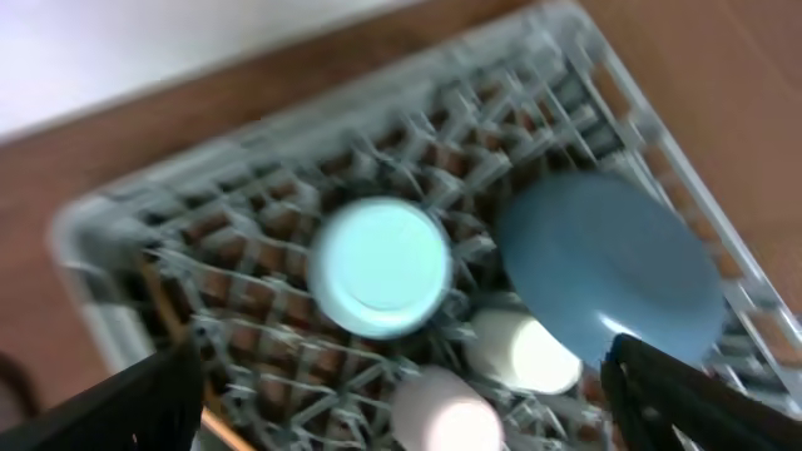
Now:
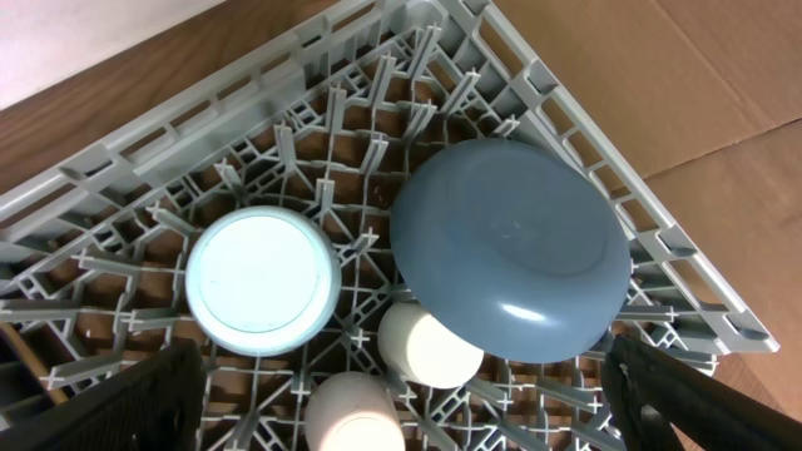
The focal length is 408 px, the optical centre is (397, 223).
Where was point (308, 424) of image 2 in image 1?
[397, 406]
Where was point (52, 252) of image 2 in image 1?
[190, 210]
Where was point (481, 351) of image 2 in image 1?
[578, 360]
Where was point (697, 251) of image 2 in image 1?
[782, 304]
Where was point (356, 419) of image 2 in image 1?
[460, 403]
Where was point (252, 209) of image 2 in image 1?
[384, 199]
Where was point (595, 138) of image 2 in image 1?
[695, 187]
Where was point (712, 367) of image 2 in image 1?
hidden
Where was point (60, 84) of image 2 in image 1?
[212, 67]
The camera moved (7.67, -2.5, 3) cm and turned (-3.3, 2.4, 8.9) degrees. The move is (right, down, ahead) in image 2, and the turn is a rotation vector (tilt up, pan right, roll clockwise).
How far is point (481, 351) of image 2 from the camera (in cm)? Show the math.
In image 1: (578, 360)
Lens distortion: small
With the camera's turn undone = (578, 360) rotated by (3.3, -2.4, -8.9) degrees = (572, 305)
Disparity in x = 572 - 481 = 91 px
Pixels from centre = 572 - 397 = 175 px
Depth = (focal length * move right - pixels from centre * move ahead) / disparity = (408 * 7.67 - 175 * 3) / 91 = (3129.36 - 525) / 91 = 2604.36 / 91 = 28.6 cm
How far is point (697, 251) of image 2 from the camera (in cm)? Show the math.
In image 1: (782, 304)
Lens distortion: small
With the camera's turn undone = (782, 304) rotated by (3.3, -2.4, -8.9) degrees = (755, 221)
Disparity in x = 755 - 697 = 58 px
Pixels from centre = 755 - 397 = 358 px
Depth = (focal length * move right - pixels from centre * move ahead) / disparity = (408 * 7.67 - 358 * 3) / 58 = (3129.36 - 1074) / 58 = 2055.36 / 58 = 35.4 cm
